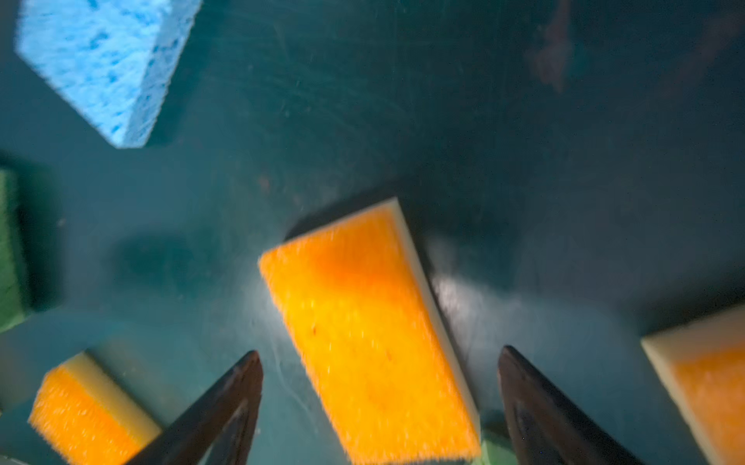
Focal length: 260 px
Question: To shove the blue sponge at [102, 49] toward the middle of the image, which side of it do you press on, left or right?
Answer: left

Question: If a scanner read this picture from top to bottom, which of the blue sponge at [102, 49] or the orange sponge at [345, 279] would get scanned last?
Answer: the orange sponge

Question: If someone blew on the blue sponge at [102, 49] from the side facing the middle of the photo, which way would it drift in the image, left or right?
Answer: left

